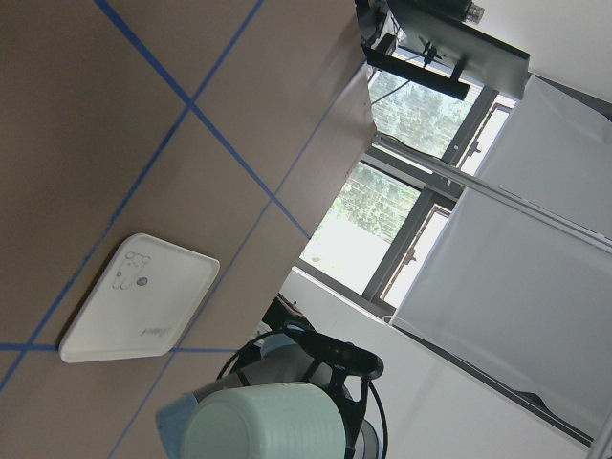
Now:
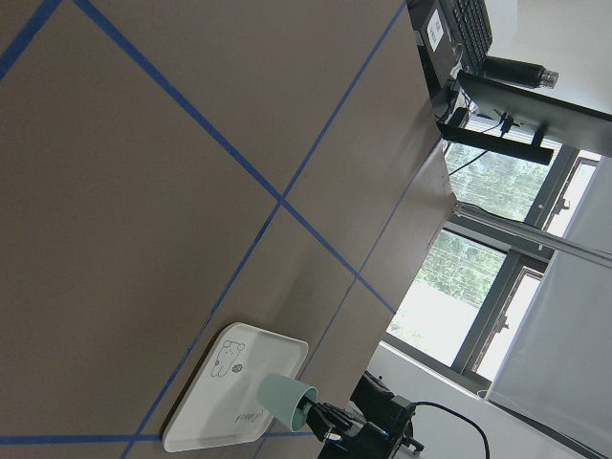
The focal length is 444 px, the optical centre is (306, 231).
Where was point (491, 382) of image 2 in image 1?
[396, 309]
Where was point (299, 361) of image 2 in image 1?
[210, 279]
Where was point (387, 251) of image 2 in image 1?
[305, 175]
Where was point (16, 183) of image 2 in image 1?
out of view
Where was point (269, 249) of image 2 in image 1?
[176, 157]
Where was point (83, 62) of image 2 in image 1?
out of view
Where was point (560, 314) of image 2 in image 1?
[462, 248]
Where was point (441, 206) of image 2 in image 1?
[361, 134]
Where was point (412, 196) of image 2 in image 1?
[333, 120]
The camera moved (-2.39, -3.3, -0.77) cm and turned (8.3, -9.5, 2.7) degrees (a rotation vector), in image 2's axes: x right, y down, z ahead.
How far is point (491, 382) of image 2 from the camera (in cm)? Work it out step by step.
Same point in image 1: (396, 309)
Lens distortion: small
Corrected for the turn = (396, 309) rotated by (-8.3, 9.5, -2.7) degrees = (487, 377)
Shift in y = 377 − 382 = -5 px, too small to triangulate
Depth ≈ 249.1 cm
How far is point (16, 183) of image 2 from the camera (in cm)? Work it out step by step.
Same point in image 1: out of view, so can't triangulate
Depth ≈ 37.5 cm
